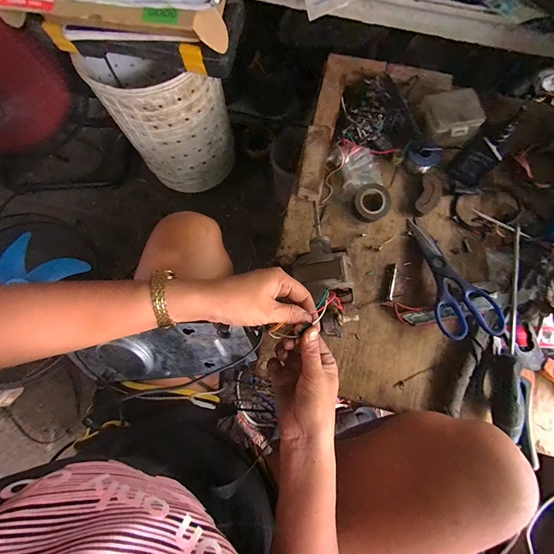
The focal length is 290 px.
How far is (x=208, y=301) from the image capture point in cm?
26.6

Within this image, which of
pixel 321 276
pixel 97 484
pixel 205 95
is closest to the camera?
pixel 97 484

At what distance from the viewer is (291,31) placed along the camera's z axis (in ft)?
2.248

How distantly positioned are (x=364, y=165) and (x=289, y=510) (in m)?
0.498

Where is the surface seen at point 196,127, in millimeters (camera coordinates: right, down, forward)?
(-171, -320, 618)

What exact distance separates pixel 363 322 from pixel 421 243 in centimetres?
16.4

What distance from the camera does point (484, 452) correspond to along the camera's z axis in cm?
30.4

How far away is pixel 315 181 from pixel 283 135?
1.519 feet

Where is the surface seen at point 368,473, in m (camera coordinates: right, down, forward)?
(0.110, 0.238, 0.351)

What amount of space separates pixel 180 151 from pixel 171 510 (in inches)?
25.80

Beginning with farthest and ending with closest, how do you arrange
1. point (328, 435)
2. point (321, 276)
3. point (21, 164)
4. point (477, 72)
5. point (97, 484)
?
point (21, 164), point (477, 72), point (321, 276), point (328, 435), point (97, 484)

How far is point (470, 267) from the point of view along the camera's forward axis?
1.539 feet

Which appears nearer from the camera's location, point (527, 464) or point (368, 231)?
point (527, 464)

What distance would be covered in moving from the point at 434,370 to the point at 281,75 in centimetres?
77.9

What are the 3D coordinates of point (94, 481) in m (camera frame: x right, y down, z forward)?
(-0.135, 0.151, 0.214)

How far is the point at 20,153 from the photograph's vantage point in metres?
0.780

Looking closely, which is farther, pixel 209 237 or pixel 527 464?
pixel 209 237

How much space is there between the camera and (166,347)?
0.354m

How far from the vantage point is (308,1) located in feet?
1.654

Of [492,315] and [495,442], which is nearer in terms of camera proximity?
[495,442]

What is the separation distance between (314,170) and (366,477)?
1.447ft

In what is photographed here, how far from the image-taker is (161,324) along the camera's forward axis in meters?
0.279

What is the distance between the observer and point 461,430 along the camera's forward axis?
330mm
